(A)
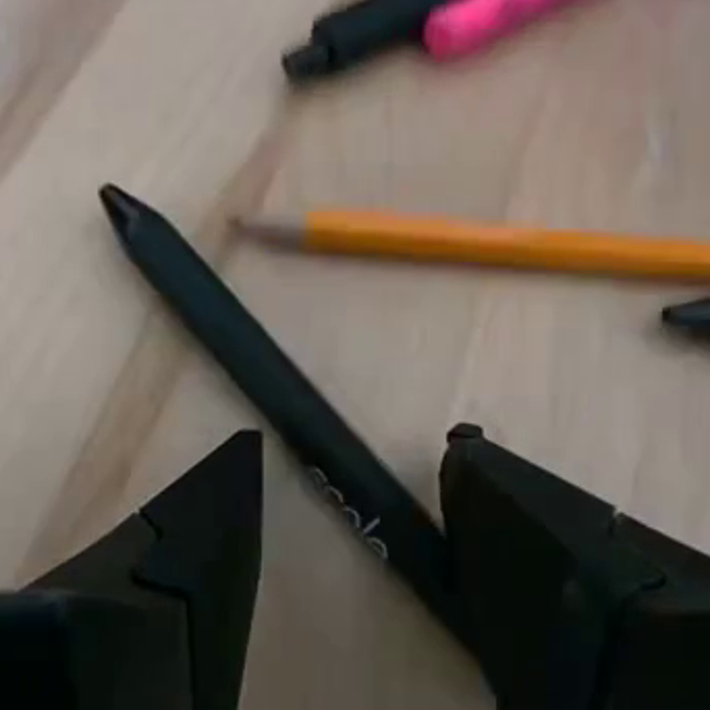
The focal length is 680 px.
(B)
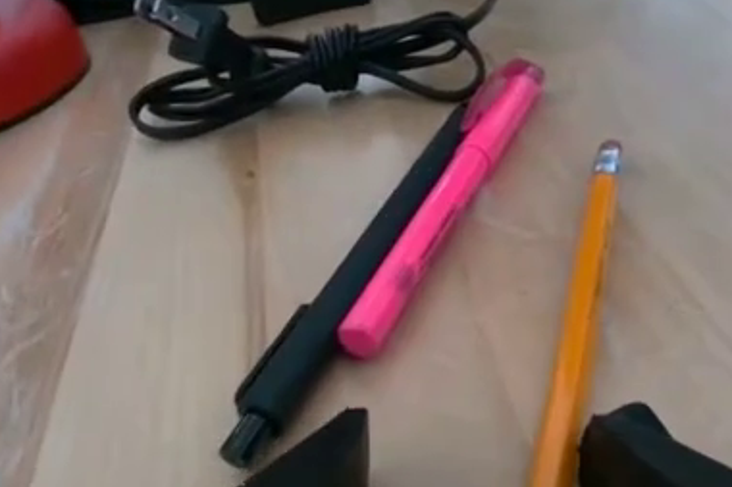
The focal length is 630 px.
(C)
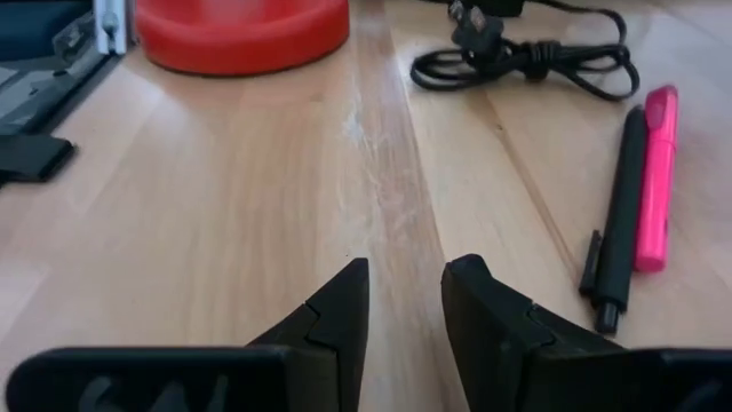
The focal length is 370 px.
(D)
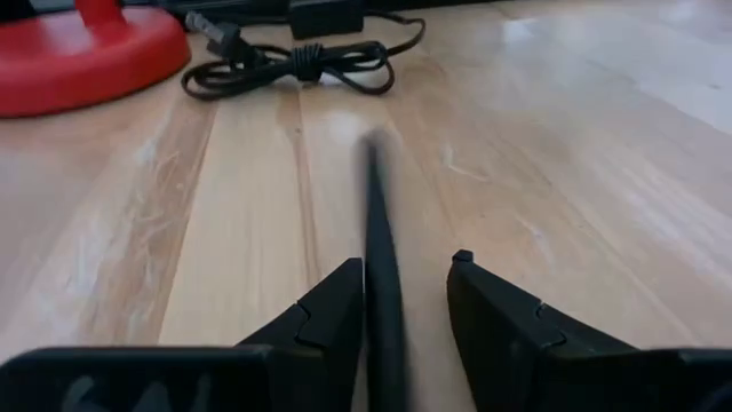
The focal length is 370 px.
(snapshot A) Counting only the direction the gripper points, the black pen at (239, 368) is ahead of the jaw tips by 1 centimeter.
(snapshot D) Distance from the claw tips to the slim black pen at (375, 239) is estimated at 2 centimeters.
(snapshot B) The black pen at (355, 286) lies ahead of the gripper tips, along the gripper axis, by 4 centimeters.
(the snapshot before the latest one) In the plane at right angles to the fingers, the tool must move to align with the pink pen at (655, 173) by 11 centimeters right and 2 centimeters up.
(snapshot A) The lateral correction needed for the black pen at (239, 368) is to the left.
